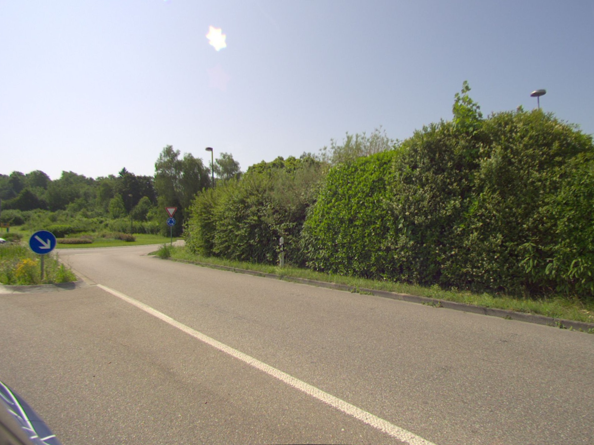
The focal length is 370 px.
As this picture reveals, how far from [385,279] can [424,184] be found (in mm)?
2484

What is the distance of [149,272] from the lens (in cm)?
1536

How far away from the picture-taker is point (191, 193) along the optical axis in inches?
2985

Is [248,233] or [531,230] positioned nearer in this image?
[531,230]

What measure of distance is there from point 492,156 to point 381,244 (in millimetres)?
3144

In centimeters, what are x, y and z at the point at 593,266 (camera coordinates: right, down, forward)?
(476, 69, 577)

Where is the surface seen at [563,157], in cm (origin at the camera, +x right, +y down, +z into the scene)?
(469, -111, 633)

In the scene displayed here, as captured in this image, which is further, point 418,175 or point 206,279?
point 206,279

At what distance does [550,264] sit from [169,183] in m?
75.3

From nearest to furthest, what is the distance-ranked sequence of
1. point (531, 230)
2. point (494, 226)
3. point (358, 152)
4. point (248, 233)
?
point (531, 230) < point (494, 226) < point (358, 152) < point (248, 233)

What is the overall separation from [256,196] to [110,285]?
578 centimetres

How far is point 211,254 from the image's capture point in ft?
56.0

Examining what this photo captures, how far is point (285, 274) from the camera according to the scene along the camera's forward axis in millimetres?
11909

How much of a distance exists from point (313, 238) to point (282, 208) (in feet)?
7.11

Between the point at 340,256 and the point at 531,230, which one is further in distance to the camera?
the point at 340,256

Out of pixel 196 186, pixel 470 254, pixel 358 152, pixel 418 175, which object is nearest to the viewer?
pixel 470 254

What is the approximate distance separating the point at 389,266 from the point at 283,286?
11.0ft

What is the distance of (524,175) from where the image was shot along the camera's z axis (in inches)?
263

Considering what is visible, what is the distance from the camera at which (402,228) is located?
8.35m

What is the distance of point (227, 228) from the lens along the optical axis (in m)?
14.6

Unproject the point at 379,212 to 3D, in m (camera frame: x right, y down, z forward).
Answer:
(2.07, -0.24, 9.14)

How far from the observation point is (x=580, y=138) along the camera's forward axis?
6.48 m

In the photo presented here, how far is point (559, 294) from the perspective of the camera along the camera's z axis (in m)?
6.47
